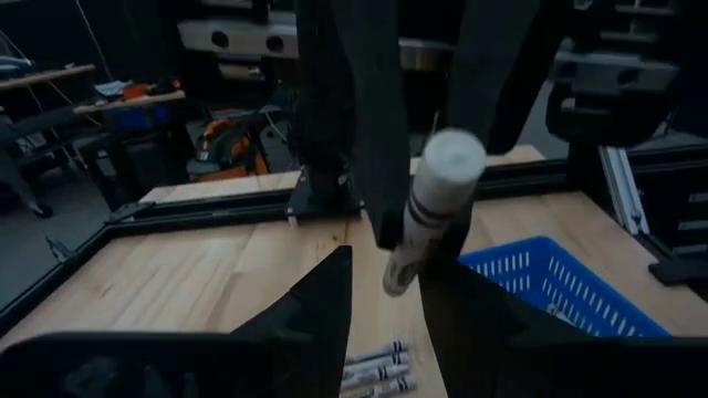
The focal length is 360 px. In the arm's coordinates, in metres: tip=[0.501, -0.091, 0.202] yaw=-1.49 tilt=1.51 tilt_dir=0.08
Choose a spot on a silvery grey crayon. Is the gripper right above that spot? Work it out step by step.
Silvery grey crayon: pixel (396, 346)
Going straight down, the gripper lands at: (389, 264)
Error right in the image ≈ 0.001 m
Error up in the image ≈ 0.140 m (as if seen from straight overhead; perspective puts the point's pixel below the landing spot)
Image right, in the arm's axes = (cos(yaw), sin(yaw)) = (cos(-1.49), sin(-1.49)) = (0.081, -0.997)
Image up, in the arm's axes = (-sin(yaw), cos(yaw)) = (0.997, 0.081)
Move = error right × image right + error up × image up = 0.001 × (0.081, -0.997) + 0.140 × (0.997, 0.081) = (0.140, 0.010) m
Goal = tip + move = (0.501, -0.091) + (0.140, 0.010) = (0.641, -0.081) m
Length of the move = √(0.140² + 0.010²) = 0.140 m
Lined up (within 0.02 m)? 0.140 ≥ 0.02, so no
